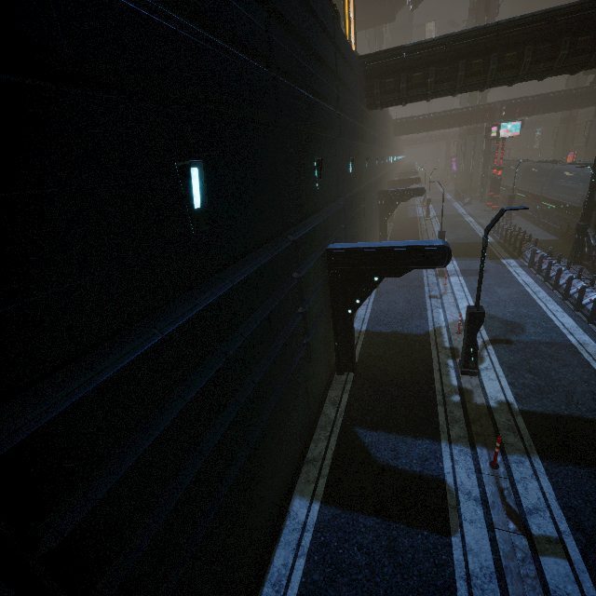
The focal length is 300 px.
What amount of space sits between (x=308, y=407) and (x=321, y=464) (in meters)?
1.57

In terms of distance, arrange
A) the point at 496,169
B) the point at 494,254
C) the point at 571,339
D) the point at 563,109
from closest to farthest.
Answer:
the point at 571,339
the point at 494,254
the point at 496,169
the point at 563,109

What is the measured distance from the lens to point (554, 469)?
23.6 ft

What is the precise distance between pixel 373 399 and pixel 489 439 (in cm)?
330

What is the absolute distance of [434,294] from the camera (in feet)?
55.2

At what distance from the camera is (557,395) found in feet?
30.3

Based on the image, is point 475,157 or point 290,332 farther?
point 475,157

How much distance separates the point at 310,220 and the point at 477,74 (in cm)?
1343

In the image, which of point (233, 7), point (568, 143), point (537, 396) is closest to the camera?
point (233, 7)

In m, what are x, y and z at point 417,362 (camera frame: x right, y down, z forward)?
(4.61, 2.50, 11.49)

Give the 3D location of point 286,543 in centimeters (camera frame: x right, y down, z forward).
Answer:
(-25, 530, 643)

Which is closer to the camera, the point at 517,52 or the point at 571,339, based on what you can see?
the point at 571,339

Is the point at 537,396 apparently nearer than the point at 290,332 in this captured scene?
No

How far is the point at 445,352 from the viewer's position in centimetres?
1188

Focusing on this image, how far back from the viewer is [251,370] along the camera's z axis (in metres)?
5.14

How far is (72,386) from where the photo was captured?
244 cm

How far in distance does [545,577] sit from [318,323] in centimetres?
683

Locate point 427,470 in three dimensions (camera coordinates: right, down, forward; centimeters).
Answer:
(328, 437, 753)

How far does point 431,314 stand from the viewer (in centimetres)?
1481

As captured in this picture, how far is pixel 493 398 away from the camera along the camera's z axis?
9461 millimetres

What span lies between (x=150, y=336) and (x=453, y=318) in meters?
14.1

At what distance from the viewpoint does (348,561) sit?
6.02m

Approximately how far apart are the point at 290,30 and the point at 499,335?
12.8 metres
